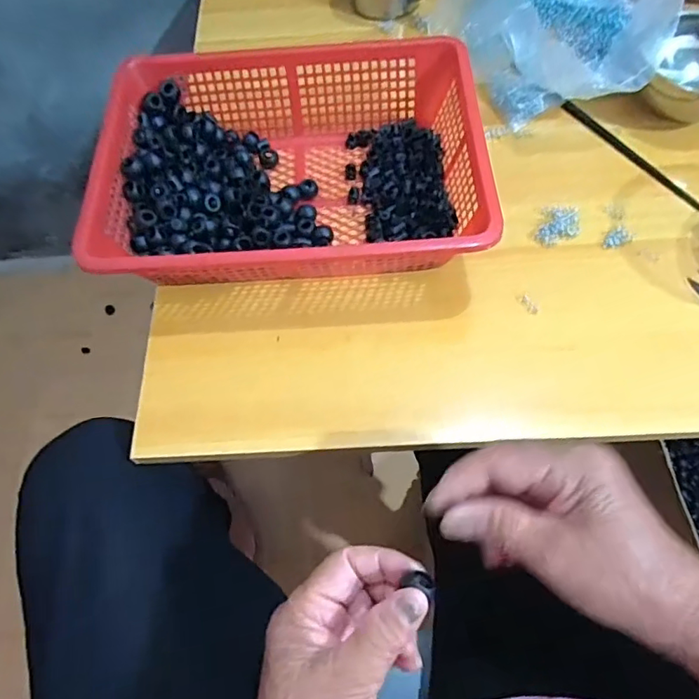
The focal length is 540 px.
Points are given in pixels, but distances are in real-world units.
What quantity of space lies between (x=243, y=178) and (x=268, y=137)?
0.073 metres

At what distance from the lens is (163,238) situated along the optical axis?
41.7 centimetres

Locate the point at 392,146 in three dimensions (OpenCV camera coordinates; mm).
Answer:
(39, -182, 487)

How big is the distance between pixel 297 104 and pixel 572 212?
0.855 ft

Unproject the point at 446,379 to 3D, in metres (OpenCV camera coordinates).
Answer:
(0.073, 0.022, 0.410)

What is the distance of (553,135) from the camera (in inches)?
19.89

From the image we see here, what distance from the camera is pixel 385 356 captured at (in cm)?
41.4

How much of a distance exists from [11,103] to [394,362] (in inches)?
29.47

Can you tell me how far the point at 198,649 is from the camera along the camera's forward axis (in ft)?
1.207

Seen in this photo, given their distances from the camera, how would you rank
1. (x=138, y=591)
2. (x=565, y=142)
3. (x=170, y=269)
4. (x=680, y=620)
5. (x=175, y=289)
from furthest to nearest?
(x=565, y=142), (x=175, y=289), (x=170, y=269), (x=138, y=591), (x=680, y=620)

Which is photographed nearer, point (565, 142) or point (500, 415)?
point (500, 415)

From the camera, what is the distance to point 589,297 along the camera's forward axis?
43.1 centimetres

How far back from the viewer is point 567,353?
424 mm

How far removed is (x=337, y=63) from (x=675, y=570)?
44.9cm

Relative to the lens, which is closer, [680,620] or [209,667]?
[680,620]

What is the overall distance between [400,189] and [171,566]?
34.3cm

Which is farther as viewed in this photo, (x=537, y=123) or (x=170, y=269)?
(x=537, y=123)

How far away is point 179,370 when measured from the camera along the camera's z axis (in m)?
0.412

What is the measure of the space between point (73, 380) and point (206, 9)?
656 mm

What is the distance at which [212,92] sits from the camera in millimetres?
493

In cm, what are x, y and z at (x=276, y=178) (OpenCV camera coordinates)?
(-6.6, -15.6, 49.7)

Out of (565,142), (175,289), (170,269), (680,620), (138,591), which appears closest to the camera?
(680,620)

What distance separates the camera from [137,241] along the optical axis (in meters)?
0.420
